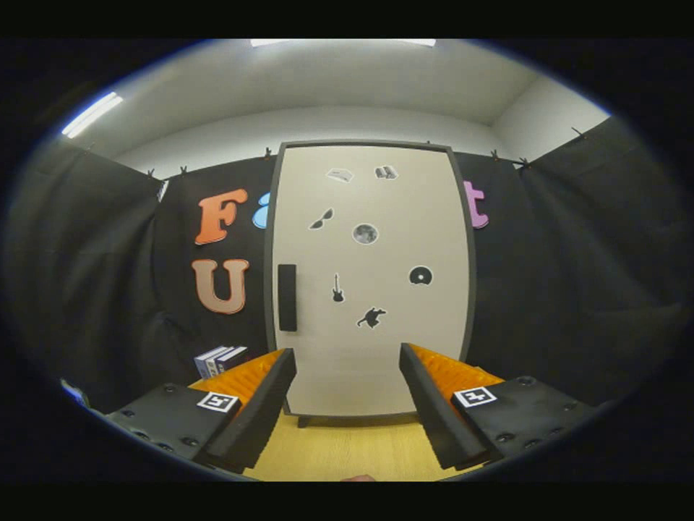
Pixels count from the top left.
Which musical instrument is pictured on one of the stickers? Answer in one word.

Guitar

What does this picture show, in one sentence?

A two-jawed gripper faces a pale cabinet covered in black-and-white stickers, with dark curtains and colourful letters behind it.

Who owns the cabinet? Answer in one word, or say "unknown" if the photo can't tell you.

Unknown

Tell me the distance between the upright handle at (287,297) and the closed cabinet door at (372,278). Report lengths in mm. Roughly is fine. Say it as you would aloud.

One hundred fifty-seven millimetres

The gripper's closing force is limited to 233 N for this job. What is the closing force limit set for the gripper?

The closing force limit is 233 N.

